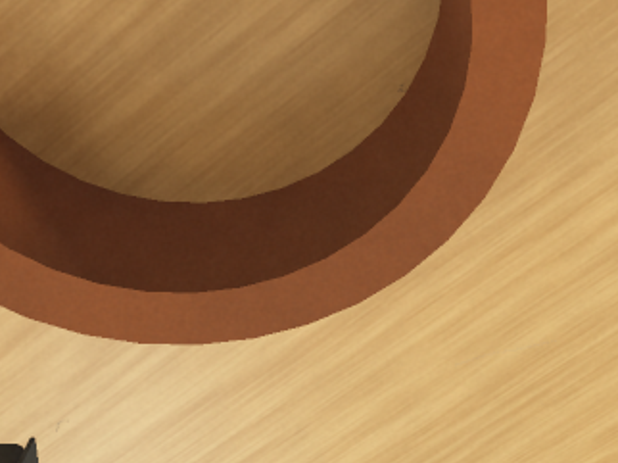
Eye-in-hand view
Checking: how far is the surface at (189, 22) from my camera right now?
1. 235 mm 2. 372 mm 3. 149 mm 4. 94 mm
Answer: 3.
Which is the more faraway one, the surface at (532, 362) or the surface at (382, 97)?
1. the surface at (382, 97) 2. the surface at (532, 362)
Answer: 2.
Please estimate how far the surface at (526, 137) lies from the surface at (382, 97).
1. 12 mm 2. 6 mm 3. 3 mm 4. 25 mm
Answer: 4.
